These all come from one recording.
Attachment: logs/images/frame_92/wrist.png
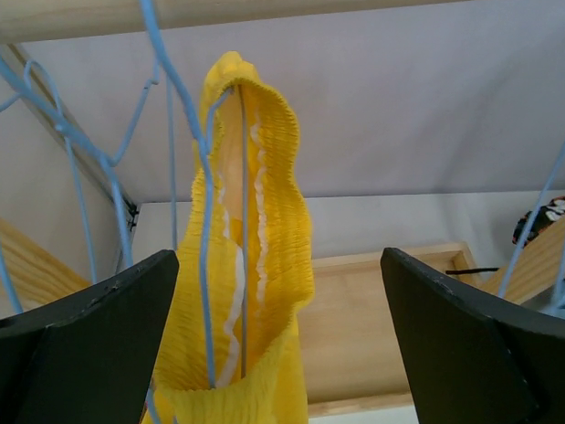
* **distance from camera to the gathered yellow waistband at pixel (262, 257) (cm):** 36.8
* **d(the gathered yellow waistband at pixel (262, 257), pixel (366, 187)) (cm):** 42.3
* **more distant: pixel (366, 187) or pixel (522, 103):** pixel (366, 187)
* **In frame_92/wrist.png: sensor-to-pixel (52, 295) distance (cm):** 32.2
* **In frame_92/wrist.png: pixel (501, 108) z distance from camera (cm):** 55.6
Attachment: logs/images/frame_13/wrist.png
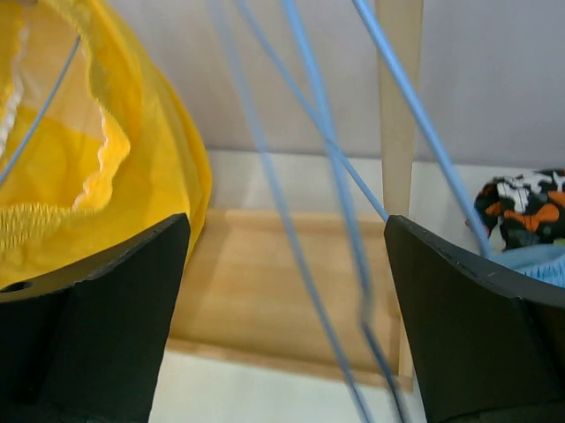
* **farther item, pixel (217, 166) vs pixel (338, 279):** pixel (217, 166)
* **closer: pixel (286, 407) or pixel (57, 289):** pixel (57, 289)
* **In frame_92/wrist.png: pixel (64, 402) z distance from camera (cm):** 7.3
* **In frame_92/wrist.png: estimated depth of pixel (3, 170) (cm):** 46.3
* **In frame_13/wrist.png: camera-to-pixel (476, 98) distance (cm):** 45.3
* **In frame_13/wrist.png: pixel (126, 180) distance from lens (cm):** 40.0
